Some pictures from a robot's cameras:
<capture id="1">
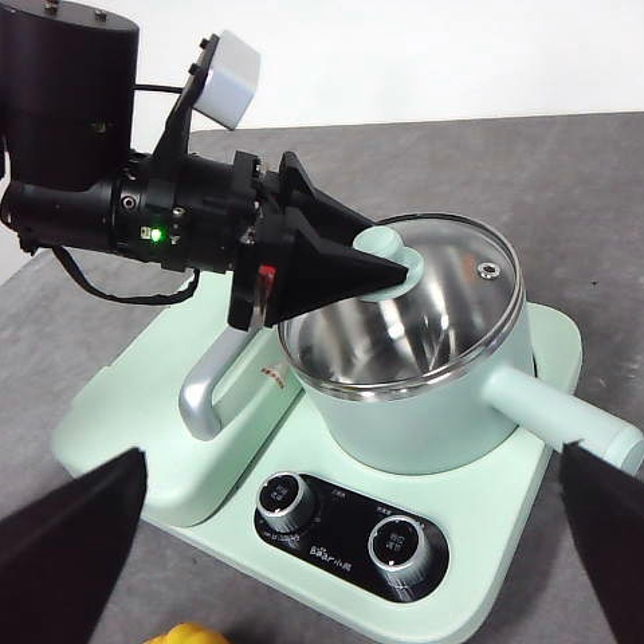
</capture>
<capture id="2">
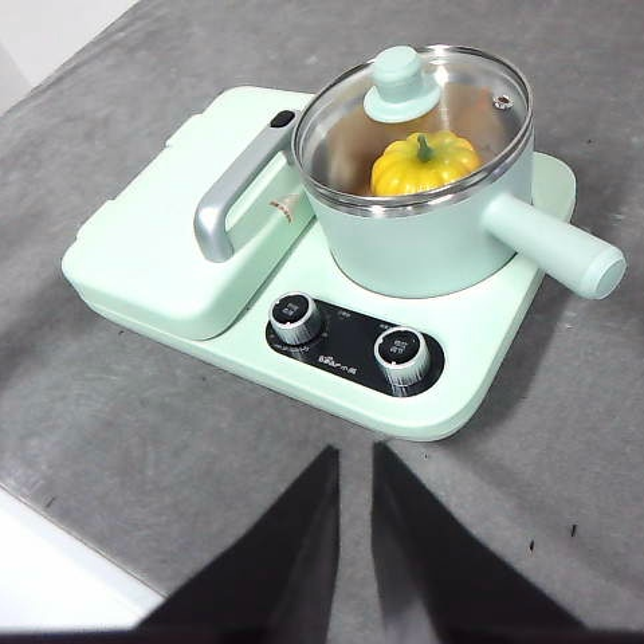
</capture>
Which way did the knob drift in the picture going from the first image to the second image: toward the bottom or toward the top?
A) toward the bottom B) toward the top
B) toward the top

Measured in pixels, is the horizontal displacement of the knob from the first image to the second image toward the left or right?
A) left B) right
B) right

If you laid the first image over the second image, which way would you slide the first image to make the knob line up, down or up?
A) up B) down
A) up

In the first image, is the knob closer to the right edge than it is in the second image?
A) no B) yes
A) no

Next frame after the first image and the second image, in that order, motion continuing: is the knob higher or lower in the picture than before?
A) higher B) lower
A) higher

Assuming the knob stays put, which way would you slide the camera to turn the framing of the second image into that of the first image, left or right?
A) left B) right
B) right

